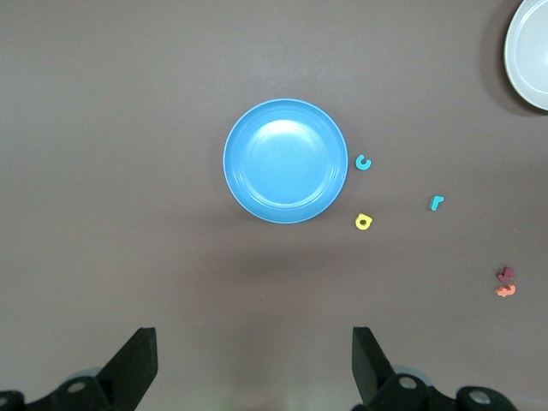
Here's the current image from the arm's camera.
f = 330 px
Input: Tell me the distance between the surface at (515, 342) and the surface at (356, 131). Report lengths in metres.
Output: I'd say 0.496 metres.
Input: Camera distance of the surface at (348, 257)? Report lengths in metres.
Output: Close to 0.586 metres.
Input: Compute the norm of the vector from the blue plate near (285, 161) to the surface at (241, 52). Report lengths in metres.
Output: About 0.182 metres.
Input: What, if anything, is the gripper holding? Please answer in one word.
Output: Nothing
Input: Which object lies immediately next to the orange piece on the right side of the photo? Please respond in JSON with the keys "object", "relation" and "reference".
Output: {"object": "dark pink piece", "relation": "next to", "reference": "orange piece"}
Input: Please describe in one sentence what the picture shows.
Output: The picture shows a plain greyish-brown surface holding a blue plate, part of a white dish at the upper right and several small colourful pieces, with two black gripper fingers visible at the bottom edge.
